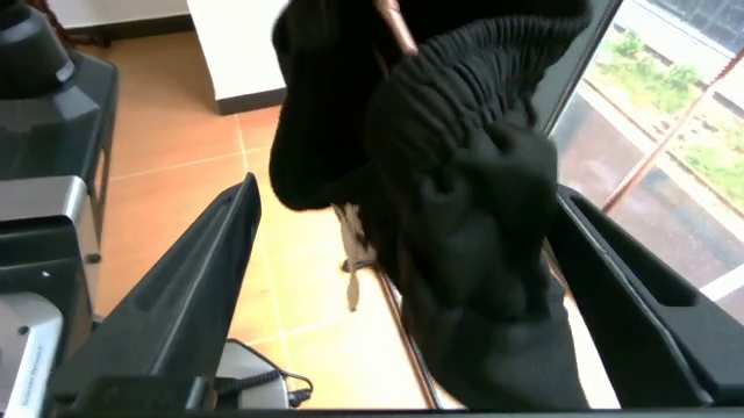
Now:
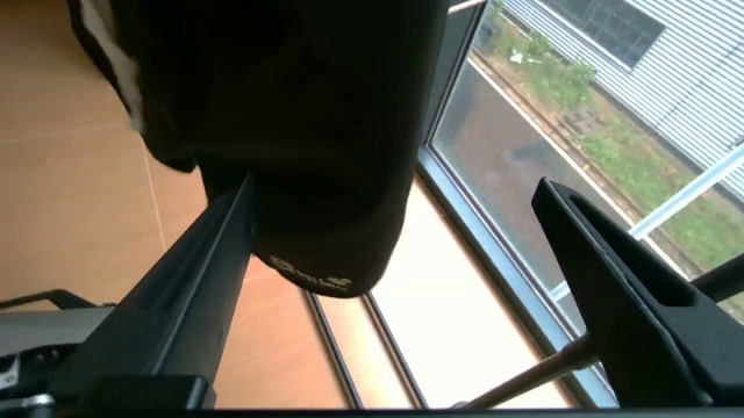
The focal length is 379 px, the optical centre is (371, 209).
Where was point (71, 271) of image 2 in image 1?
hidden
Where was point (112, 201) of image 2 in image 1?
hidden
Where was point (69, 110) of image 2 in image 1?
[186, 144]
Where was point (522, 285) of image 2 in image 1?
hidden
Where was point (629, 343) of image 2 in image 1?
on the gripper
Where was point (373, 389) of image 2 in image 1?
out of view
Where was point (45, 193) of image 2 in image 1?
[170, 222]
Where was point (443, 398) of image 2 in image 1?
out of view
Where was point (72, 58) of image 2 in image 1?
[188, 94]
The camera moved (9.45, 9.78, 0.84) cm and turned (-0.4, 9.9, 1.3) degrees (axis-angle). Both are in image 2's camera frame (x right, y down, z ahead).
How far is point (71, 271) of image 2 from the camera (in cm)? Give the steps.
Match in image 1: hidden, so can't triangulate
Depth ≈ 96.8 cm
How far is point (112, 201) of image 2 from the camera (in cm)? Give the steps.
Match in image 1: hidden, so can't triangulate
Depth ≈ 109.8 cm
